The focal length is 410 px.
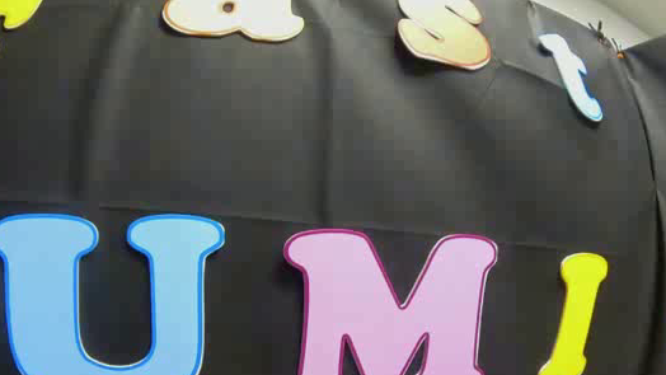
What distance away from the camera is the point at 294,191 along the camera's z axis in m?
0.512

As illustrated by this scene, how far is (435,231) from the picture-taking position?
56.1 cm

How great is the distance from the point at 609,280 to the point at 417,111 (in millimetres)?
555

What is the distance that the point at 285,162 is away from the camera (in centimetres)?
51.8

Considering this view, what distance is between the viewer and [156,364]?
40.5 centimetres

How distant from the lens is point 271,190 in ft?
1.650

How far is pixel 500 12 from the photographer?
0.757 m

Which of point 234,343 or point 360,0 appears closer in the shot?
point 234,343

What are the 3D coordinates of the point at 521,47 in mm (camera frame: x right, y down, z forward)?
(399, -345, 736)

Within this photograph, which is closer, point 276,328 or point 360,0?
point 276,328

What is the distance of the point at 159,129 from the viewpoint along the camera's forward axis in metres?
0.480

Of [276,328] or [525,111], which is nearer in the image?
[276,328]

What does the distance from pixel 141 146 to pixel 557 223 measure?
680mm

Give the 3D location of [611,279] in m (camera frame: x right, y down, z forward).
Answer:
(0.592, 0.177, 0.675)

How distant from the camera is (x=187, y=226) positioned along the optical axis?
0.454 meters

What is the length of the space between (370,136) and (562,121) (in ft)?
1.436

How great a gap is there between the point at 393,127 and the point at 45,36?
55.0 centimetres

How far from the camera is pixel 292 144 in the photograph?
52.7cm

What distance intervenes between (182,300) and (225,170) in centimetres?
19.0

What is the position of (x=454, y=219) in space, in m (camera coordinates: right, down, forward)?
(0.181, 0.048, 0.577)

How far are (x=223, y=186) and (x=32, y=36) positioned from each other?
420 mm
